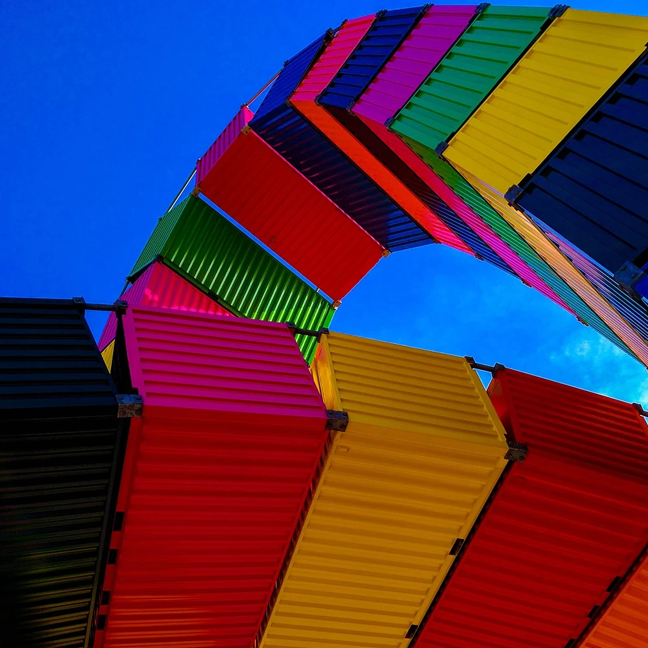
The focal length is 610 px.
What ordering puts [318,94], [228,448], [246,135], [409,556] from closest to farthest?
[228,448] → [409,556] → [318,94] → [246,135]

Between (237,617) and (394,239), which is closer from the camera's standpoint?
(237,617)

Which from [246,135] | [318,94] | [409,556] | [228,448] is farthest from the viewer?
[246,135]

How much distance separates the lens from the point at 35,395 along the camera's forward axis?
19.7 feet

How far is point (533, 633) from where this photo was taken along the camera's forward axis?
8.85 m

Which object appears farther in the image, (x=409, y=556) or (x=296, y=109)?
(x=296, y=109)

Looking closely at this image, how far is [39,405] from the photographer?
586 centimetres

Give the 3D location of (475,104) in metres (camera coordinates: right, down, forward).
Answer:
(2.28, -3.31, 9.20)

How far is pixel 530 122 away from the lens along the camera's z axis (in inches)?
321

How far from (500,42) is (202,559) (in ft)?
28.2

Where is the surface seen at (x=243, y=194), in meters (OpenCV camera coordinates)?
(-2.36, -3.79, 17.89)

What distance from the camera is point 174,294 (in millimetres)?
15925

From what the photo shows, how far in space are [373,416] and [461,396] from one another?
67.7 inches

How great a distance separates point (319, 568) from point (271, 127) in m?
12.1

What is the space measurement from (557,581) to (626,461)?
196cm

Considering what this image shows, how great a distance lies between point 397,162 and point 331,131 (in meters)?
2.22

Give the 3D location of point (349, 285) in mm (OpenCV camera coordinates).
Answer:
(828, -1241, 19536)

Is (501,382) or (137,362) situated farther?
(501,382)

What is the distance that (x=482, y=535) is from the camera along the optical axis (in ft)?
26.9

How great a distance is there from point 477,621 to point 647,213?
6.02 metres

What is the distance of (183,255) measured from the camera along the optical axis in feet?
54.3

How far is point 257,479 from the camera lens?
23.5ft

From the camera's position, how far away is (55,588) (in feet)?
21.9
